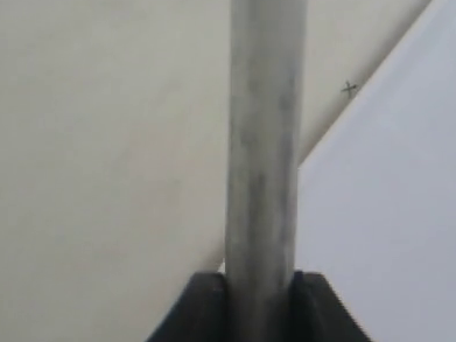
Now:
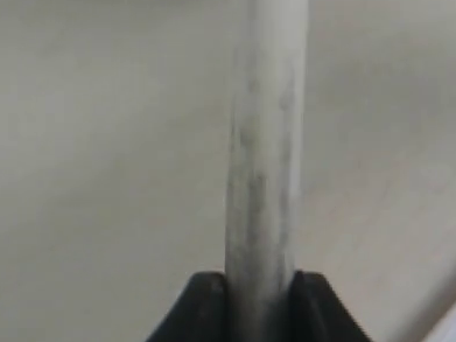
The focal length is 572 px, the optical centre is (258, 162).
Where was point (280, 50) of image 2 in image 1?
moved
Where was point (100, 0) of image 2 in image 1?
out of view
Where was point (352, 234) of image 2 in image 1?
[204, 127]
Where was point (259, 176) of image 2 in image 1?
moved
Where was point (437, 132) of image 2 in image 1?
hidden
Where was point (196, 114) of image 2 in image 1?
[64, 26]
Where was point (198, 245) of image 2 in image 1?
[67, 138]
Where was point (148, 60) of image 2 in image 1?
out of view
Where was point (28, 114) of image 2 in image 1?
out of view
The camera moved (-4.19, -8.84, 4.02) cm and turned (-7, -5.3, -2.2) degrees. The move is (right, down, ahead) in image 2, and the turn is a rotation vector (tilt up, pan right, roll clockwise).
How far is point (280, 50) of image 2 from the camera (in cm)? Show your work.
Same point in image 1: it moved, so can't triangulate
Depth by eye ≈ 9.9 cm
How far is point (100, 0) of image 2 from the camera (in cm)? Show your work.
Same point in image 1: out of view, so can't triangulate
Depth by eye ≈ 25.3 cm
